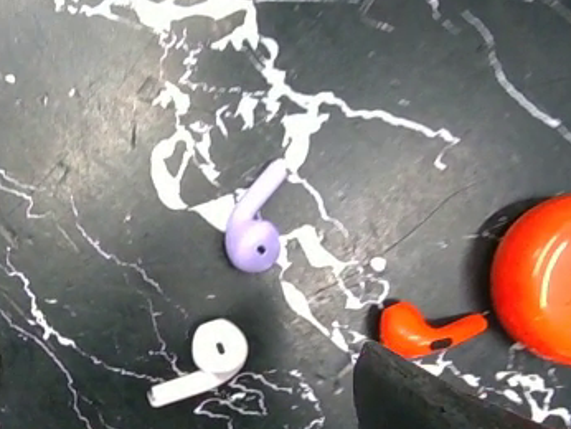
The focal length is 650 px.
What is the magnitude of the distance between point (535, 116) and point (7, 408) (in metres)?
0.18

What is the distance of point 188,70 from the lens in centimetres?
18.8

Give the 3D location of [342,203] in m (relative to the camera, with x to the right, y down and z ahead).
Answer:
(0.016, -0.003, 0.198)

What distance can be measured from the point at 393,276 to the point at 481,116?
0.05 metres

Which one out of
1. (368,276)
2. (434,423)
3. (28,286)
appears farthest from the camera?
(368,276)

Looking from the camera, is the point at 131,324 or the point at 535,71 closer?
the point at 131,324

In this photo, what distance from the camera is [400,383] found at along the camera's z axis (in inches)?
4.55

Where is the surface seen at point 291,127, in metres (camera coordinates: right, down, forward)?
(0.001, -0.025, 0.194)

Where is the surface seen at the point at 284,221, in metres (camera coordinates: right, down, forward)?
(-0.001, 0.002, 0.194)

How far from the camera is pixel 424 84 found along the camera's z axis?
203mm

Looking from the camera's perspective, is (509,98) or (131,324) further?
(509,98)

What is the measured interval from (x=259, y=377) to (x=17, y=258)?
0.262ft

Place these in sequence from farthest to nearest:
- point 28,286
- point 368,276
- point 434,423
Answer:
point 368,276 > point 28,286 > point 434,423

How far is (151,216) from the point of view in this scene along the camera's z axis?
18.5 centimetres

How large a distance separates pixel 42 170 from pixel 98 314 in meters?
0.04

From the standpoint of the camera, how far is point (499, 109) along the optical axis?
0.21m

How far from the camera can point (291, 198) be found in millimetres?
194

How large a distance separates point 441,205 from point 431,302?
0.097ft

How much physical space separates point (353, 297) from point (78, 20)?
11.4 cm

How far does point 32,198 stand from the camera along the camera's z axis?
0.18 meters

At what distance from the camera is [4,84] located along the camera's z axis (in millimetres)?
177

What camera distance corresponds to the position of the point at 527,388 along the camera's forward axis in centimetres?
21.0

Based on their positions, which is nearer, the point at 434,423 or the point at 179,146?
the point at 434,423
